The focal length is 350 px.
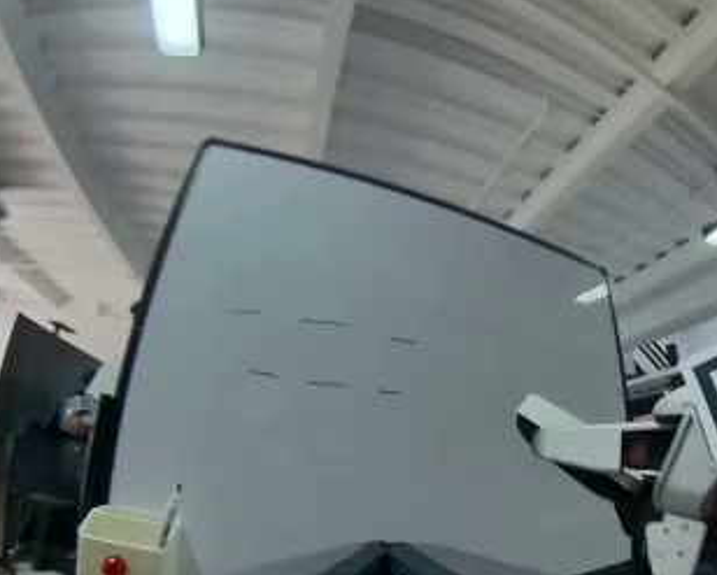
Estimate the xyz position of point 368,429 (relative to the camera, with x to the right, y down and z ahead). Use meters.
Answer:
(0.016, 0.243, 0.568)

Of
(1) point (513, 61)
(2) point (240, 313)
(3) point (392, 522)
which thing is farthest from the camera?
(1) point (513, 61)

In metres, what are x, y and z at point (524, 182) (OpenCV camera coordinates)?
(1.206, -0.818, 2.474)

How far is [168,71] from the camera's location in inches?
73.26

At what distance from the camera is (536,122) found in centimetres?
199.6

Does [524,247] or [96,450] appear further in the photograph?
[524,247]

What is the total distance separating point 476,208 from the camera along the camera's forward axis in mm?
2773

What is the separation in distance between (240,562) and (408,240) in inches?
27.78

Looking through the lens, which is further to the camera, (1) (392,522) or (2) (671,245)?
(2) (671,245)

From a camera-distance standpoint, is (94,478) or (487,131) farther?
(487,131)

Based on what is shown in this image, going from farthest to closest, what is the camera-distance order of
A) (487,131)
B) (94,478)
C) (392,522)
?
(487,131)
(392,522)
(94,478)

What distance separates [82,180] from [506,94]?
2.991 m

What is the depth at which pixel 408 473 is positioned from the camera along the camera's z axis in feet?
1.797

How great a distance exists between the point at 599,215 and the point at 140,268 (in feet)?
15.066

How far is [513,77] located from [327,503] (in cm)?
220.2

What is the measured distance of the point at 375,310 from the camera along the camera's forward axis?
689 mm

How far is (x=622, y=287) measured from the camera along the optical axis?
11.136 ft

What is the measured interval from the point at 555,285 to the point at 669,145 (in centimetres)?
205.1

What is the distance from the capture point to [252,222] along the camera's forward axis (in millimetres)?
702

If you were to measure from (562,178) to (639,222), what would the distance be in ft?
3.509

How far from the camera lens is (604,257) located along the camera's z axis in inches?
122.10

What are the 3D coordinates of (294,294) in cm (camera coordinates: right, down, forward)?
(-11.8, 1.1, 65.3)

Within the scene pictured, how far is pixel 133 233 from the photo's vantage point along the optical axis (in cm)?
333.1
